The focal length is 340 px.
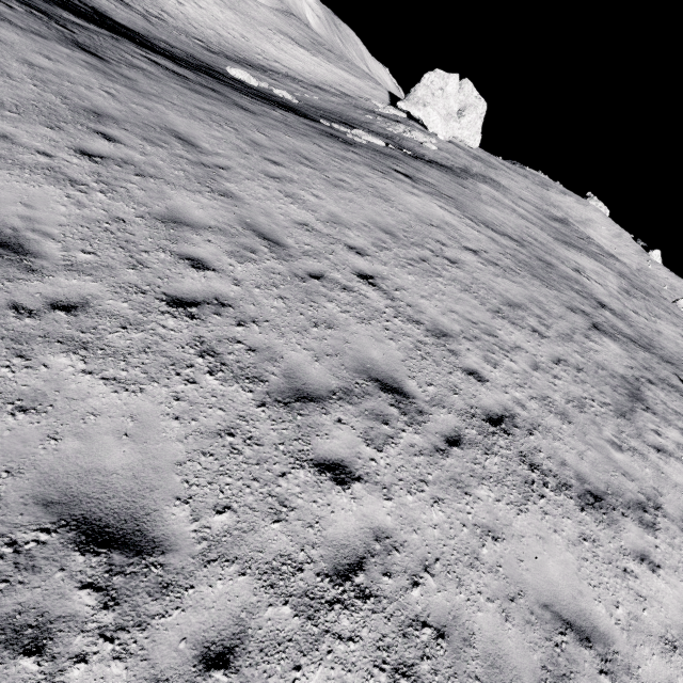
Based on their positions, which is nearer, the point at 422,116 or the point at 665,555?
the point at 665,555

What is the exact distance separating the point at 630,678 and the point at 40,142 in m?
12.2

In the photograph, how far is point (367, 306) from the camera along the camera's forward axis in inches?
283

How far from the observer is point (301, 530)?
12.3ft

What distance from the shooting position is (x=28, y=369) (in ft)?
11.8

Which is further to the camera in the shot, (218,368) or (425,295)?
(425,295)

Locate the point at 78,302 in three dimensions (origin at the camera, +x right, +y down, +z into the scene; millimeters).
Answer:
(-3349, -496, 4348)

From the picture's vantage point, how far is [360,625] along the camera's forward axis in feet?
11.2

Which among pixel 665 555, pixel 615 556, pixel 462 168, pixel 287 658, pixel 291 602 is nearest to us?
pixel 287 658

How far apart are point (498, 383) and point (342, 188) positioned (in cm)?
757

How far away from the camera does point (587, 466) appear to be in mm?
6871

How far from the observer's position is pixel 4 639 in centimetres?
240

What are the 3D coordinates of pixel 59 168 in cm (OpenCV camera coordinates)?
(-485, -298, 587)

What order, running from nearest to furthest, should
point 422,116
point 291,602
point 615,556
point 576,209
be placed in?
point 291,602
point 615,556
point 422,116
point 576,209

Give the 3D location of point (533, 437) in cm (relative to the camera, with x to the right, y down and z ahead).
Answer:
(378, 188, 673)

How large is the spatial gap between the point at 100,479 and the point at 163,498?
0.60 m

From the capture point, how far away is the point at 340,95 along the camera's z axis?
3462 cm

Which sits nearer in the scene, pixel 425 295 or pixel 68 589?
pixel 68 589

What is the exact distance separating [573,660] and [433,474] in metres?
2.58

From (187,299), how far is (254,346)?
4.10ft

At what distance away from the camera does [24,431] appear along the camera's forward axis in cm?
322

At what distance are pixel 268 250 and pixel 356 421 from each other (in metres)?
4.01

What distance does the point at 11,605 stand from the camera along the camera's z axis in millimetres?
2508
